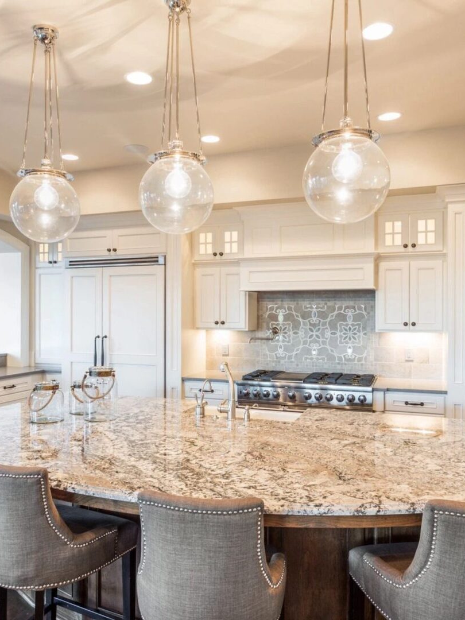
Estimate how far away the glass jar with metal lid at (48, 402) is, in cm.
261.5
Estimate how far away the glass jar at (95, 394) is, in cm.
267.2
